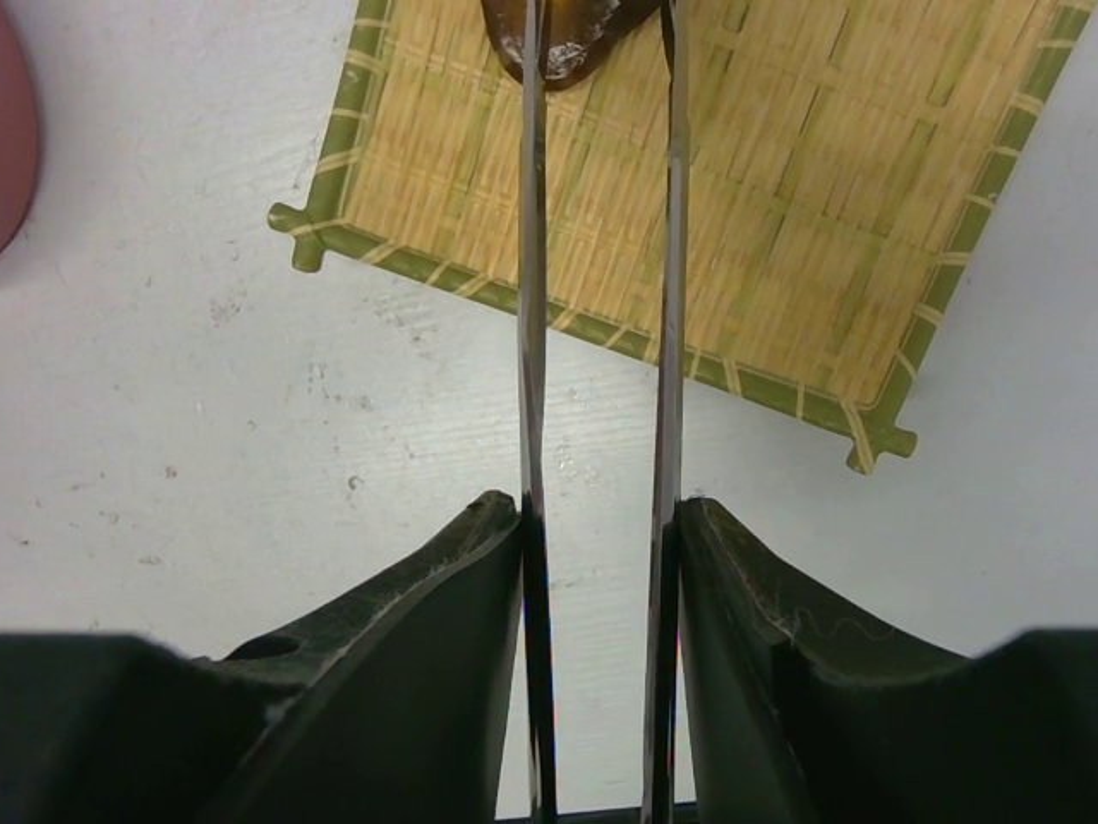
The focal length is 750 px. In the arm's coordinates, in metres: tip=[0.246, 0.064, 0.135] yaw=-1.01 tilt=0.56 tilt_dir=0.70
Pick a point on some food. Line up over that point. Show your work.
Food: pixel (589, 42)
Where the gripper would land: (632, 357)
Error right in the image ≈ -0.014 m
Error up in the image ≈ 0.101 m
Image right, in the arm's axes = (cos(yaw), sin(yaw)) = (cos(-1.01), sin(-1.01)) = (0.532, -0.847)
Image up, in the arm's axes = (-sin(yaw), cos(yaw)) = (0.847, 0.532)
Move = error right × image right + error up × image up = -0.014 × (0.532, -0.847) + 0.101 × (0.847, 0.532) = (0.078, 0.066) m
Goal = tip + move = (0.246, 0.064) + (0.078, 0.066) = (0.324, 0.130) m
Distance to move = √(0.078² + 0.066²) = 0.102 m
Lined up before the move (within 0.02 m)? 0.102 ≥ 0.02, so no
